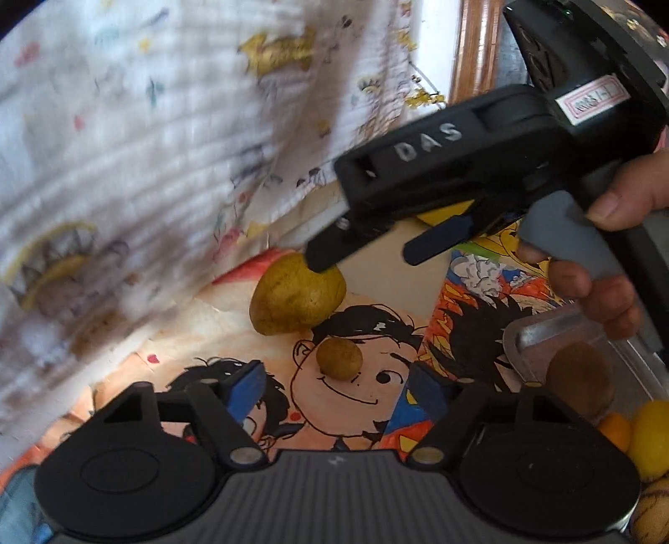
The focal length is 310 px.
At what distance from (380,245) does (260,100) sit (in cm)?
23.9

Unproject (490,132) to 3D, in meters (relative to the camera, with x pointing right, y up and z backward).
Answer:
(0.048, 0.049, -0.079)

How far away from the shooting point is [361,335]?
0.227 m

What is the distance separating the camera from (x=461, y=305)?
267mm

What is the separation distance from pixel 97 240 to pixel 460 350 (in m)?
0.233

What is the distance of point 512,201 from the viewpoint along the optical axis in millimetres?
121

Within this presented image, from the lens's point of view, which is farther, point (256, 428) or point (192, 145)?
point (256, 428)

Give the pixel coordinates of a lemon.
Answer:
(652, 433)

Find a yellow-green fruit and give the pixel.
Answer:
[298,295]

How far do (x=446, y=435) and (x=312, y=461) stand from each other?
0.034 m

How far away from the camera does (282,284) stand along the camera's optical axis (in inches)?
7.63

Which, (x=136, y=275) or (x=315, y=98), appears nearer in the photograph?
(x=136, y=275)

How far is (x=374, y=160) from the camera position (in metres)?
0.098

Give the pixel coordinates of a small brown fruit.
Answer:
(339, 359)

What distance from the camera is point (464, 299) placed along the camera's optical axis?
27.5cm

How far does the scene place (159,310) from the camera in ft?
0.485

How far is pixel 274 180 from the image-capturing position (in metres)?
0.207

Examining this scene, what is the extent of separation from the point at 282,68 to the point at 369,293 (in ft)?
0.630

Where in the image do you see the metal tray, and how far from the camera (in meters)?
(539, 330), 0.231 meters

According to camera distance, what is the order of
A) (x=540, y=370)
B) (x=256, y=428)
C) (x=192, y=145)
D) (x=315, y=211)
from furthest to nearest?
1. (x=315, y=211)
2. (x=540, y=370)
3. (x=256, y=428)
4. (x=192, y=145)

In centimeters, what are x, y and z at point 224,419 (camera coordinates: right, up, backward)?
(-3.0, -3.4, -7.3)

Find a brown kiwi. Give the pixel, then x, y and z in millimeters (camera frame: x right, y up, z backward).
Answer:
(579, 378), at (164, -60, -155)
